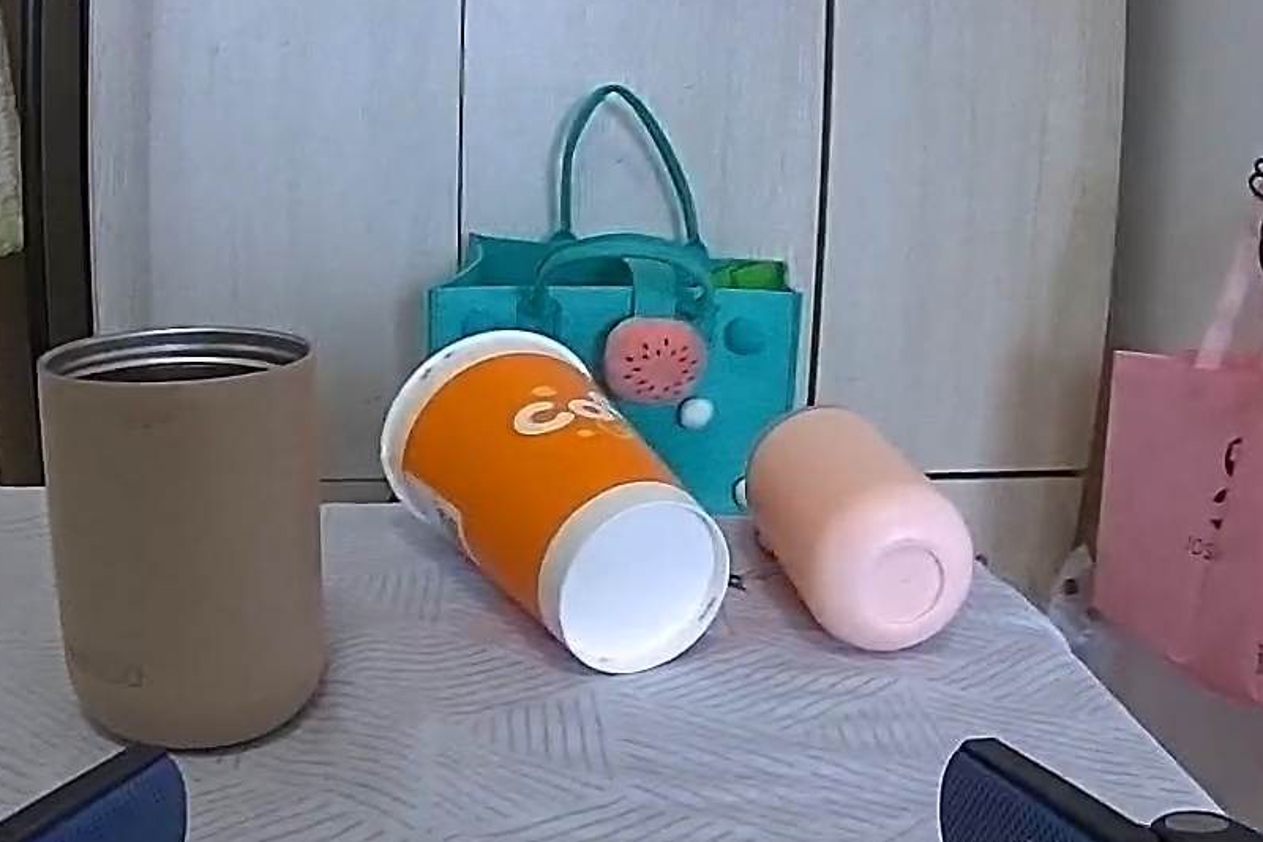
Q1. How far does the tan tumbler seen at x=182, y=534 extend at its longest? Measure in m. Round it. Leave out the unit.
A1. 0.11

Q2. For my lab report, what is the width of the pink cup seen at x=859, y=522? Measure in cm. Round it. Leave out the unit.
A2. 6

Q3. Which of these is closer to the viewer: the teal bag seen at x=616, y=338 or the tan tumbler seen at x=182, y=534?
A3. tan tumbler

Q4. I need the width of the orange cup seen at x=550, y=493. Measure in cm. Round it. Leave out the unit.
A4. 7

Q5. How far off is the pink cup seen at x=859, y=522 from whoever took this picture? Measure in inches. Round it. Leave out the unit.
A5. 14

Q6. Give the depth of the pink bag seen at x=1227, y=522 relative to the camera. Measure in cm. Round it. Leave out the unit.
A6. 86

